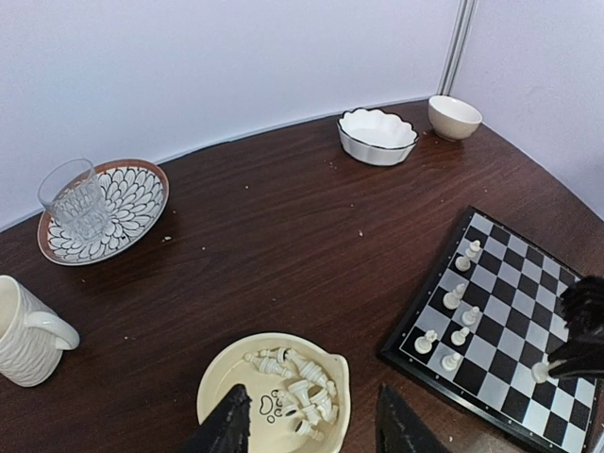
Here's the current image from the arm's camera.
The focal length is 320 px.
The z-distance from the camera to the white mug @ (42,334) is 234 mm.
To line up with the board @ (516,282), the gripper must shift right.
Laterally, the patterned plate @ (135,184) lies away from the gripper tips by 271 mm left.
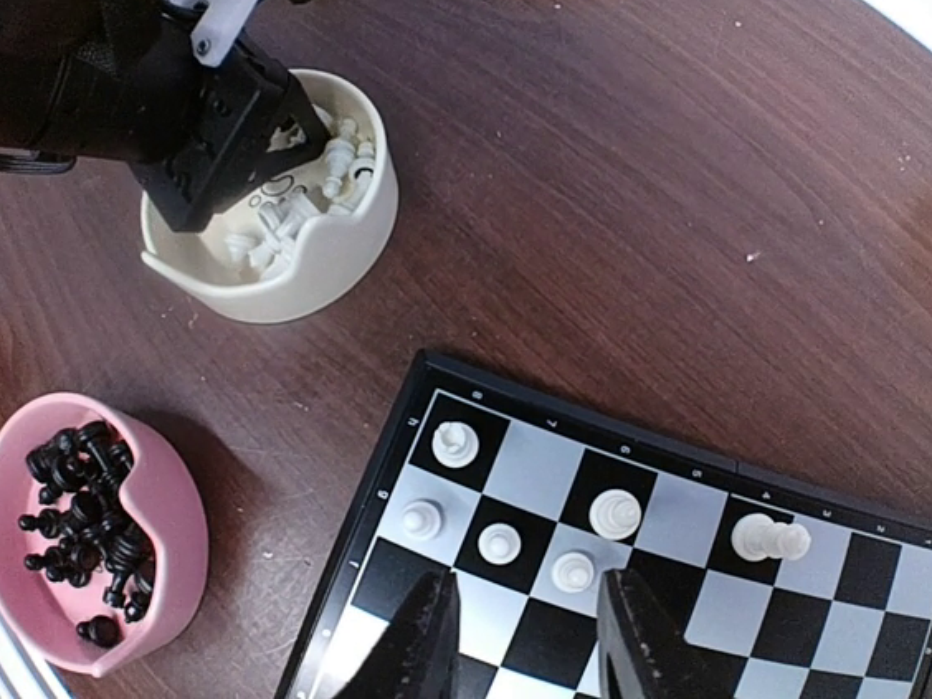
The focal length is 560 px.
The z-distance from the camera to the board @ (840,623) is 186 mm.
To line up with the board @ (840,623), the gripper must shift right.
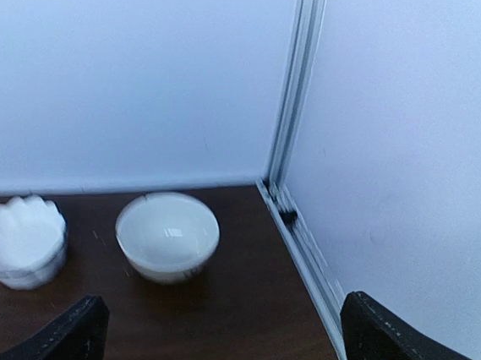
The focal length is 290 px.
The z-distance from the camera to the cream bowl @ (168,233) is 367 mm.
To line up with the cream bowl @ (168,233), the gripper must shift left.
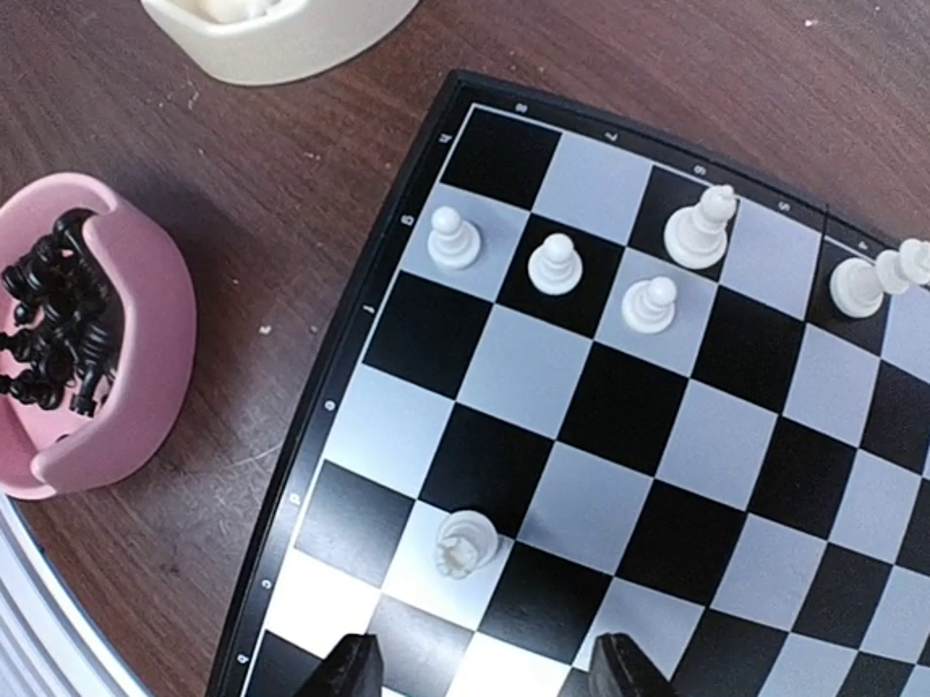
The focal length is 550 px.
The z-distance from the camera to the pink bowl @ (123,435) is 159 mm.
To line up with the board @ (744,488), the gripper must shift right.
